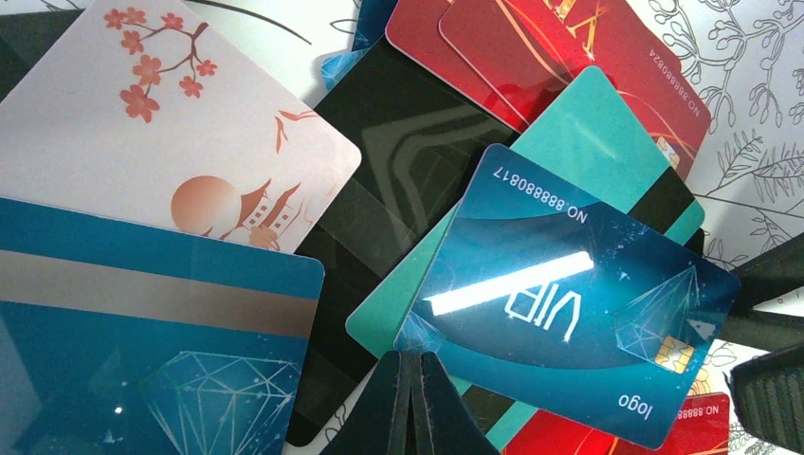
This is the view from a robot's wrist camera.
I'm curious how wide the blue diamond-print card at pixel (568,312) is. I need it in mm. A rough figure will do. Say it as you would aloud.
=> fifty-three millimetres
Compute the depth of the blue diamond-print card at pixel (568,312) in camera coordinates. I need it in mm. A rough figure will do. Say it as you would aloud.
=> one hundred two millimetres
